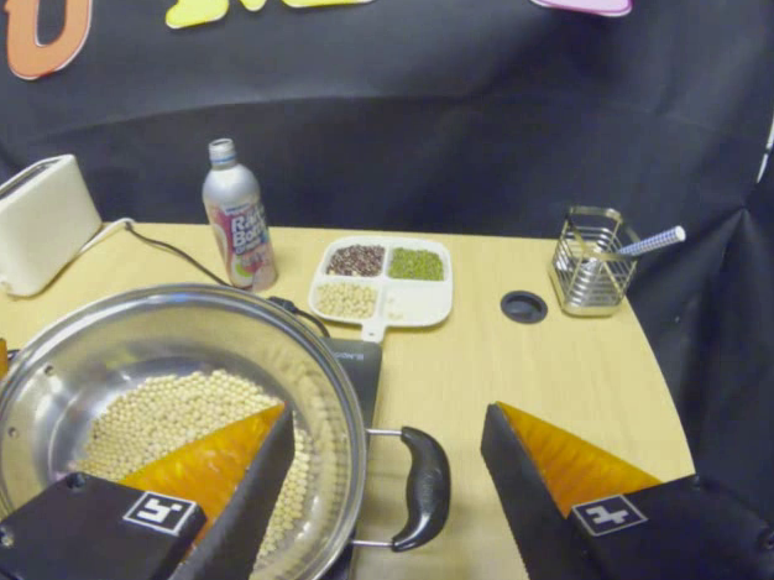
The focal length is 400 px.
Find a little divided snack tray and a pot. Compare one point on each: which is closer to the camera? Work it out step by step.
Little divided snack tray: pixel (413, 303), depth ≈ 42.5 cm
Pot: pixel (166, 330), depth ≈ 26.7 cm
Comparison: 26.7 < 42.5
Closer to the camera: pot
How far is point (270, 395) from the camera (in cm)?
26.0
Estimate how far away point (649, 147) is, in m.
0.52
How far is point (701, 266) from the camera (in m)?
0.62
